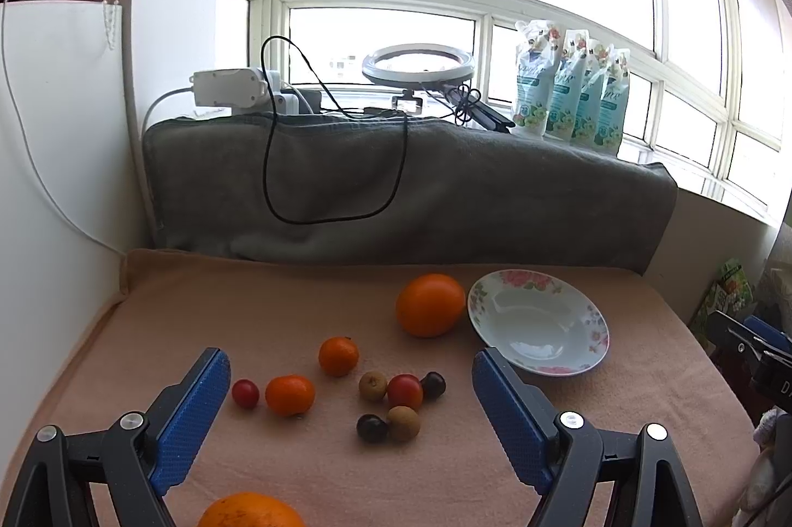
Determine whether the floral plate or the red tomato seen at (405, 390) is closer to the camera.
the red tomato
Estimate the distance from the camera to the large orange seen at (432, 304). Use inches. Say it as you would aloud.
thirteen inches
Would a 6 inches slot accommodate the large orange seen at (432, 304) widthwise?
yes
